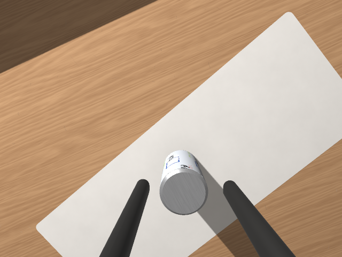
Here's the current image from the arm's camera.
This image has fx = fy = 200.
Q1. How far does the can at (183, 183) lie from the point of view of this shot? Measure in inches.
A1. 10.5 in

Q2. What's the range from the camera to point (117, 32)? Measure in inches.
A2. 14.4 in

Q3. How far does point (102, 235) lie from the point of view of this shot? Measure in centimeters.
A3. 40.8 cm

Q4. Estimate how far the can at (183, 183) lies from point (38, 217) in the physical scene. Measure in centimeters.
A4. 33.2 cm

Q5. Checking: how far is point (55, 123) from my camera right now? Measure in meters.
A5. 0.385 m

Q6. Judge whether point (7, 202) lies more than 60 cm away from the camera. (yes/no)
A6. No

